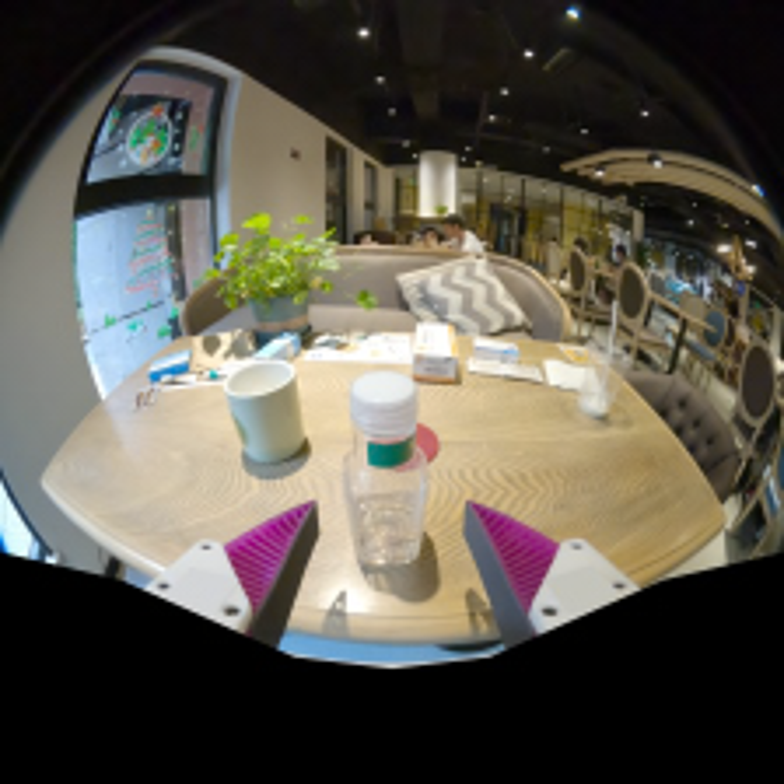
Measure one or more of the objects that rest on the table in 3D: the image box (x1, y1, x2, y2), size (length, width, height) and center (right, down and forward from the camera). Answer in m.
1. clear plastic bottle: [343, 371, 427, 567]; [0.052, 0.045, 0.162]; [-0.006, 0.072, 0.208] m

